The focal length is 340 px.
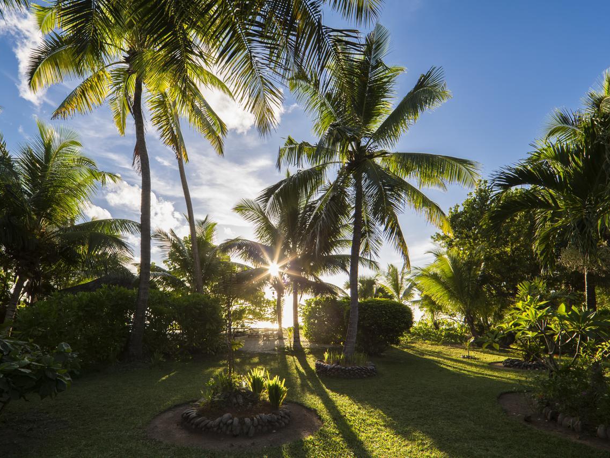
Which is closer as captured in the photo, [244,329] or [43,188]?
[43,188]

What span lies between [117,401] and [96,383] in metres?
2.04

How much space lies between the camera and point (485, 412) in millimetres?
6143

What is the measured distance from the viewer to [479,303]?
15.5 metres

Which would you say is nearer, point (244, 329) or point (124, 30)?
point (124, 30)

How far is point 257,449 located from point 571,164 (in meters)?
7.61

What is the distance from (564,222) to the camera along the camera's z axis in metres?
7.21

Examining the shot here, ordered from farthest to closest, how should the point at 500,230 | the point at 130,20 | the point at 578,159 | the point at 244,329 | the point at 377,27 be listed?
the point at 244,329, the point at 377,27, the point at 500,230, the point at 578,159, the point at 130,20

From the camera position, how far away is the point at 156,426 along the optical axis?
5244 millimetres

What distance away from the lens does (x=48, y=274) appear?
568 inches

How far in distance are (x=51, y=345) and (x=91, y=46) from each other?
23.3ft

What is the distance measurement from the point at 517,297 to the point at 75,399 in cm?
1088

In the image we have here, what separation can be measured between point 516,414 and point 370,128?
7976 millimetres

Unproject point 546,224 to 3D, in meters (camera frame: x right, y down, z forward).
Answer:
(5.61, -0.11, 7.97)

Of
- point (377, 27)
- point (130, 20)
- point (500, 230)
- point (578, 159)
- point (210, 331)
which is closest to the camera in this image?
point (130, 20)

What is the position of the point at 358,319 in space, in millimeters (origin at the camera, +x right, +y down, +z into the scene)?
(1958, 3322, 12400)

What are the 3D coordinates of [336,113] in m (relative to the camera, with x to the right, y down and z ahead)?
(0.92, -3.44, 10.08)

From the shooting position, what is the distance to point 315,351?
13696 millimetres

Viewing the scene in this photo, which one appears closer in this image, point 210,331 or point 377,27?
point 377,27

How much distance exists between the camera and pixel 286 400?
6641mm

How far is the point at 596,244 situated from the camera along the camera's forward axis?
7.42m

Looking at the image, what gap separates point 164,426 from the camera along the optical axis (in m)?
5.22

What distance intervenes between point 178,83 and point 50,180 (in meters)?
9.21
